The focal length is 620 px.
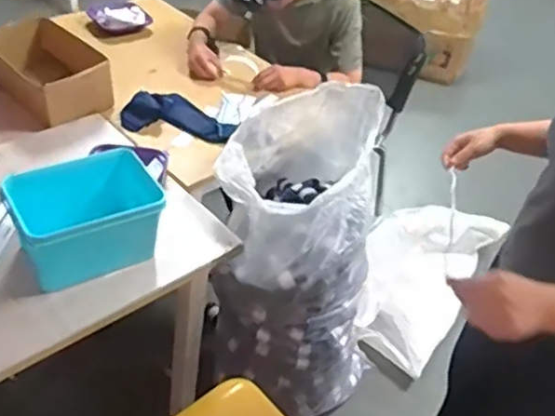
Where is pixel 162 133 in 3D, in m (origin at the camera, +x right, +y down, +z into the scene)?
(-0.308, -0.200, 1.655)

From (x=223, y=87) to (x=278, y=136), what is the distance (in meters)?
0.41

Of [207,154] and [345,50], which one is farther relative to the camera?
[345,50]

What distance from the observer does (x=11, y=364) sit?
1035mm

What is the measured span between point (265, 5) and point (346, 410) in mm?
1401

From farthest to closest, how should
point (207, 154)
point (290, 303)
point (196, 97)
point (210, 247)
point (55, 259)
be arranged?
1. point (196, 97)
2. point (207, 154)
3. point (290, 303)
4. point (210, 247)
5. point (55, 259)

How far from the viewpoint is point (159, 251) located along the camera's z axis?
4.229 feet

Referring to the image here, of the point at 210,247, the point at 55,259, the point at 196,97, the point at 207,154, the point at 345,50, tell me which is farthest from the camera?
the point at 345,50

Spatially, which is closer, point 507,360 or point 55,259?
point 55,259

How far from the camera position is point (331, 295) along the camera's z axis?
1.61 metres

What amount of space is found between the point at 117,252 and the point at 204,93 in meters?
0.81

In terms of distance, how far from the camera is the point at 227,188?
1376mm

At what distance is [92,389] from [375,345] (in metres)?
0.89

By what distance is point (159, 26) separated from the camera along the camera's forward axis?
2092 millimetres

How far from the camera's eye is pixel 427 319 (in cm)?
228.4

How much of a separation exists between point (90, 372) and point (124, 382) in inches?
4.00

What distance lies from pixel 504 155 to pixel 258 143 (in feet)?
4.02

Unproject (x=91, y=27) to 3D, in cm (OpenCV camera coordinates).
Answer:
(-62.4, -60.7, 206.4)

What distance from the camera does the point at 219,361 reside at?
185.3 cm

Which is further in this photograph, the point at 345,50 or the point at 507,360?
the point at 345,50

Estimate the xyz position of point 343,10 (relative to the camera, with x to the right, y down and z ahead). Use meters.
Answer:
(0.206, -0.625, 2.008)

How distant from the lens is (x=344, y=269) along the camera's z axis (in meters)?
1.56

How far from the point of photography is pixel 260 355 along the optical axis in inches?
66.95
